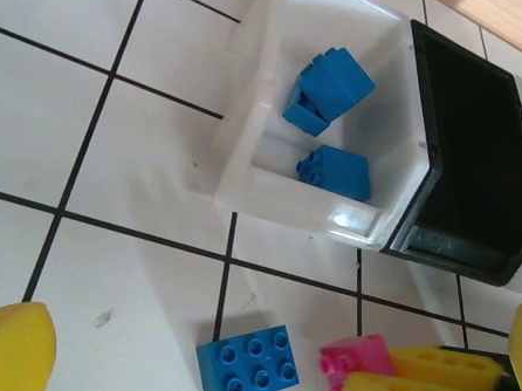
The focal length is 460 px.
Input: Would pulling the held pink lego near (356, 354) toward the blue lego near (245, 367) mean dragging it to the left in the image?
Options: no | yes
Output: yes
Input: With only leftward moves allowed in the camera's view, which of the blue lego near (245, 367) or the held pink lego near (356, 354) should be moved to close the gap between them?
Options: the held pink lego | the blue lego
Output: the held pink lego
